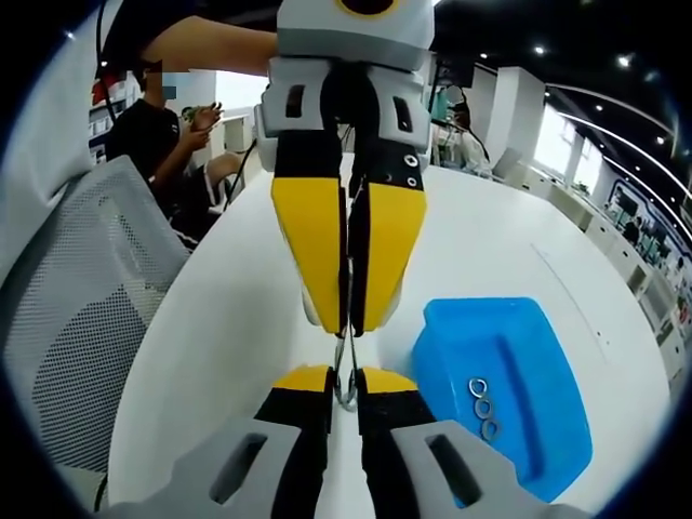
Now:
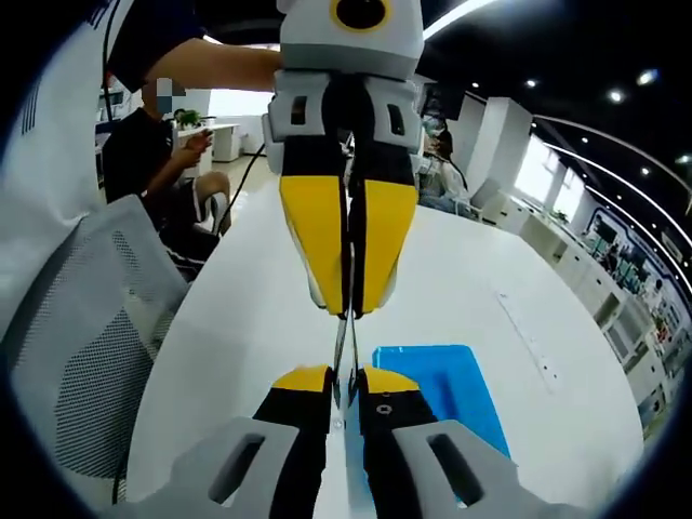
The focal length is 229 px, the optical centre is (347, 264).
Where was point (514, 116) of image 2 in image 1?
[526, 85]
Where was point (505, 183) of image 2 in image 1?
[524, 154]
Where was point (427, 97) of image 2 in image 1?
[437, 67]
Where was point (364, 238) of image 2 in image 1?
moved
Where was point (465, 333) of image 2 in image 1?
[513, 292]
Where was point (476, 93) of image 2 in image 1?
[485, 64]
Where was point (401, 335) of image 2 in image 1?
[449, 294]
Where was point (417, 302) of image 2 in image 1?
[461, 257]
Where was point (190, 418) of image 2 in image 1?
[178, 410]
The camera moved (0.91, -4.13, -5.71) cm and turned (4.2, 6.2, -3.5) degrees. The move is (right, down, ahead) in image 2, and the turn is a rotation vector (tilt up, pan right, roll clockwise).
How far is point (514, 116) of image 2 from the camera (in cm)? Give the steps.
Same point in image 1: (526, 85)
Lens distortion: too large to triangulate
Depth by eye: about 257.5 cm
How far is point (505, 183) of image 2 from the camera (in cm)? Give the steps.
Same point in image 1: (524, 154)
Lens distortion: too large to triangulate
Depth by eye: about 335.6 cm
